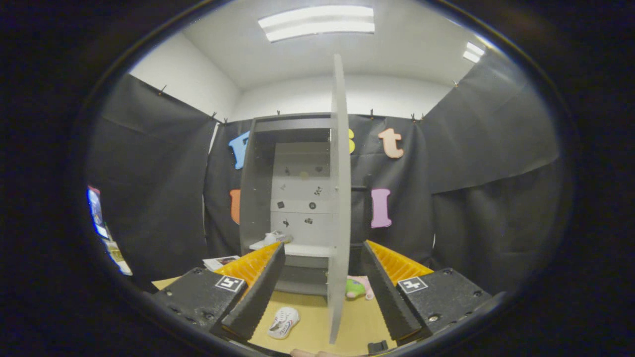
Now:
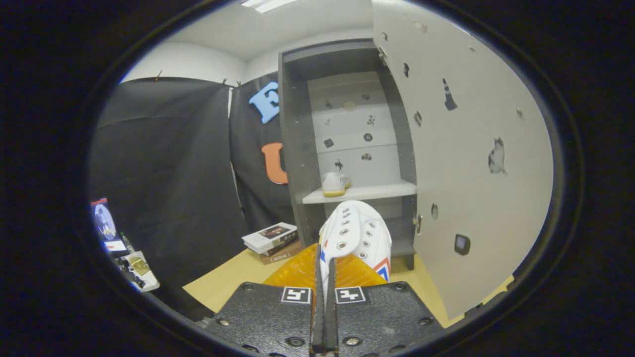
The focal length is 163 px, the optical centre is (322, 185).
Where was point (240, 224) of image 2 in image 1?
[202, 249]
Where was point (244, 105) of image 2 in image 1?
[224, 146]
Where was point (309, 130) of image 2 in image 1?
[267, 190]
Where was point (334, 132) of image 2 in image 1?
[286, 196]
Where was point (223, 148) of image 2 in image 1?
[200, 181]
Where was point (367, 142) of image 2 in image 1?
[311, 209]
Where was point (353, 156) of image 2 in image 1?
[298, 218]
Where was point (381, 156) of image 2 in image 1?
[320, 222]
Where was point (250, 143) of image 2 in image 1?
[222, 183]
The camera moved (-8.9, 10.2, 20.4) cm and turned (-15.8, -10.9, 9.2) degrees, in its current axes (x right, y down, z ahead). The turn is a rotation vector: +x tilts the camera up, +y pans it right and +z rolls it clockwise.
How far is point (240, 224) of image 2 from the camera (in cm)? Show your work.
Match in image 1: (202, 249)
Lens distortion: too large to triangulate
Depth by eye ≈ 100.2 cm
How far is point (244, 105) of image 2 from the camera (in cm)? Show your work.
Match in image 1: (224, 146)
Lens distortion: too large to triangulate
Depth by eye ≈ 98.7 cm
